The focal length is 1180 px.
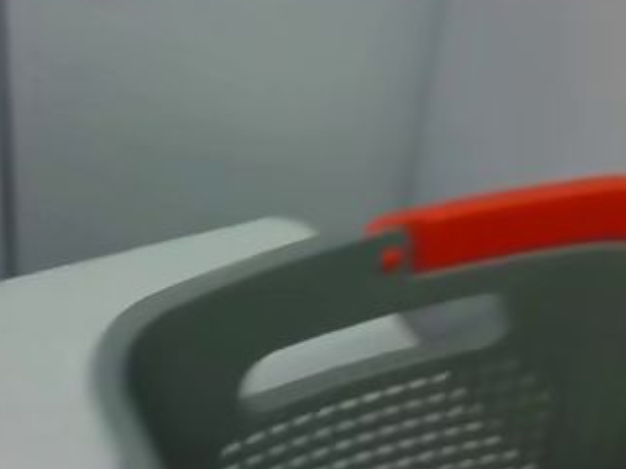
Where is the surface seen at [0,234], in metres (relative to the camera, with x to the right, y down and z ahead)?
(-0.209, 0.000, 0.785)

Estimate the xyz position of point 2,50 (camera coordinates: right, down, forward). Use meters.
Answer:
(-0.190, -0.113, 0.713)

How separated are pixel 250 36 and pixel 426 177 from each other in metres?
0.198

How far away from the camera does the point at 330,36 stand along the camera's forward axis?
82.8 centimetres

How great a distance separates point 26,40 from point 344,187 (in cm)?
29.2

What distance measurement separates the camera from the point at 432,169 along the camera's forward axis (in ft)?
2.972

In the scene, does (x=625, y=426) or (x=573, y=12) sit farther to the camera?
(x=573, y=12)

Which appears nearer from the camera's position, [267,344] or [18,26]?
[267,344]

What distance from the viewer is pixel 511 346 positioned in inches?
19.12

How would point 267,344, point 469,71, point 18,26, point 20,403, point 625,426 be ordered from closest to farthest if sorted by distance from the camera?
point 267,344 < point 625,426 < point 20,403 < point 18,26 < point 469,71

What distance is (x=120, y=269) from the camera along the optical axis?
704mm

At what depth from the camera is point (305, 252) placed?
0.404m

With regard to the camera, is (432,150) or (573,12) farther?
(432,150)

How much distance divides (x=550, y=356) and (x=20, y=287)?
323 mm

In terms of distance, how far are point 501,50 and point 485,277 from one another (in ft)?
1.223

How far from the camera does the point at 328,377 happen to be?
0.452m

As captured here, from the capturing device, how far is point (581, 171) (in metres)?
0.750

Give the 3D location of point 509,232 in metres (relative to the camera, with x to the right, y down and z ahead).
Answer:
(0.073, -0.001, 0.454)

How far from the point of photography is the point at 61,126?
0.765 meters

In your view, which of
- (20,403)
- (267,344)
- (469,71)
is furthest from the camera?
(469,71)

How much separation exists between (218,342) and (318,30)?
46.3cm

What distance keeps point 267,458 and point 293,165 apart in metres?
0.451

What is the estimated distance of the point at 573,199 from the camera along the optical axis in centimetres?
46.7
